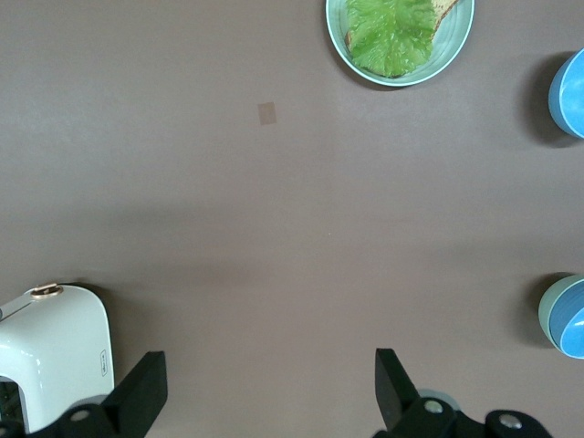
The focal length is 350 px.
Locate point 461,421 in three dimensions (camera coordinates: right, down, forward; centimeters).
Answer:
(4.8, 5.8, 10.2)

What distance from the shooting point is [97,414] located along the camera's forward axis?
0.104 meters

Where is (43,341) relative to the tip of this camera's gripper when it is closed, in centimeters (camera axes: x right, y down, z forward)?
(-28.8, 7.9, 25.2)

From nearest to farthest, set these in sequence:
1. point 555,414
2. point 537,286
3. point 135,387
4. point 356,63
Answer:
point 135,387 < point 356,63 < point 537,286 < point 555,414

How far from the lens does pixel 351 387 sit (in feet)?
1.958

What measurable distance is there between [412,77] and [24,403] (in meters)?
0.634

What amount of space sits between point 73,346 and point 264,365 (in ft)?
0.923

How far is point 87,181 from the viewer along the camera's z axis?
524mm

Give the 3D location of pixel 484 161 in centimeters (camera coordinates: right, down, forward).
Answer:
(28.3, -9.3, 52.6)

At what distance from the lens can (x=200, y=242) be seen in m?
0.544

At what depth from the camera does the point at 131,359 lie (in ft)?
1.907

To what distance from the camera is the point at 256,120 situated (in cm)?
51.1

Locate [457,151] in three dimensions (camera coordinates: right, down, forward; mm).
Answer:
(242, -106, 523)

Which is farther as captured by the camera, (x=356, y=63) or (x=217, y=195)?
(x=217, y=195)

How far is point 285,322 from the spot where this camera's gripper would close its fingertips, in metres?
0.420

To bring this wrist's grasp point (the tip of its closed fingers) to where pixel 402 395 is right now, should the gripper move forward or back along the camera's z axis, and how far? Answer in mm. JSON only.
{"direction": "back", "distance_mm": 51}

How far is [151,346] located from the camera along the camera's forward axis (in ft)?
1.894

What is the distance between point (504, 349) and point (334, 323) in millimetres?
290

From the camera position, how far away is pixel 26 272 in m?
0.550

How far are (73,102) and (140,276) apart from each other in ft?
0.891

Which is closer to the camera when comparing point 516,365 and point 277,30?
point 277,30

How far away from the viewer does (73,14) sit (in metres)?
0.481

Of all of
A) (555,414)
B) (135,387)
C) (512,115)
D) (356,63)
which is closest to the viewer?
(135,387)

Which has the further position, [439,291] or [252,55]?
[439,291]

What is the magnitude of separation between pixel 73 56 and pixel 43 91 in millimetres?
68

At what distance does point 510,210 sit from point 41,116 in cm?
71.2

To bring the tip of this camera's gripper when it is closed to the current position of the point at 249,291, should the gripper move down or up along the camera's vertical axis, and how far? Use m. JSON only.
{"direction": "down", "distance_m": 0.046}
